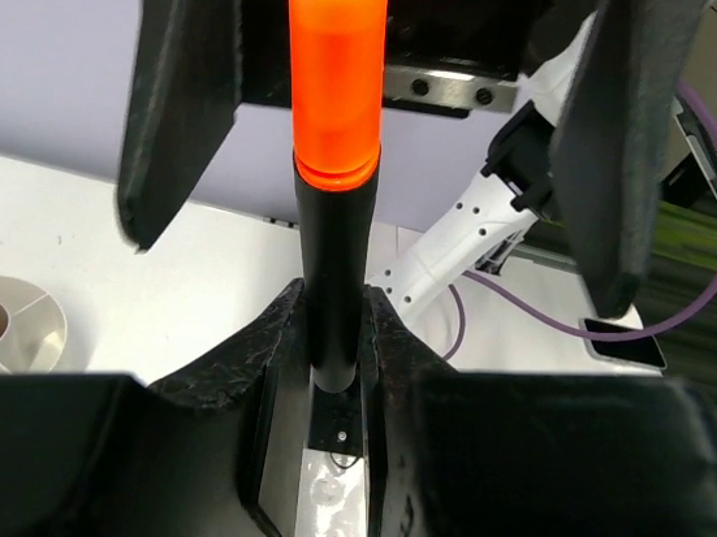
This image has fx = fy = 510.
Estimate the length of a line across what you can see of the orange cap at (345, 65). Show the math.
True size ≈ 1.5 cm
Opposite edges: (292, 65), (383, 65)
Apparent size = 383 − 292 = 91 px
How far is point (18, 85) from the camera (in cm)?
68.8
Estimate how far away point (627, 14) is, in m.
0.103
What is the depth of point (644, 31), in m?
0.099
